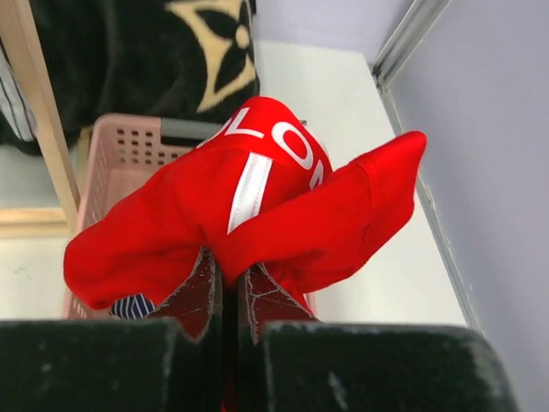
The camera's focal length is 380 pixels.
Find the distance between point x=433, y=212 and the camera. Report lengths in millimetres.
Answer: Maybe 587 mm.
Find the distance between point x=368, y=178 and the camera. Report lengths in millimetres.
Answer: Maybe 126 mm.
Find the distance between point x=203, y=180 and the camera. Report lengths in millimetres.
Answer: Maybe 134 mm.
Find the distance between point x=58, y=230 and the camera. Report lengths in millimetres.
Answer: Maybe 368 mm.
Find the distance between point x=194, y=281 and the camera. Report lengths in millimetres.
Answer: Maybe 99 mm.
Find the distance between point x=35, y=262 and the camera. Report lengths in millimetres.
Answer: Maybe 359 mm.
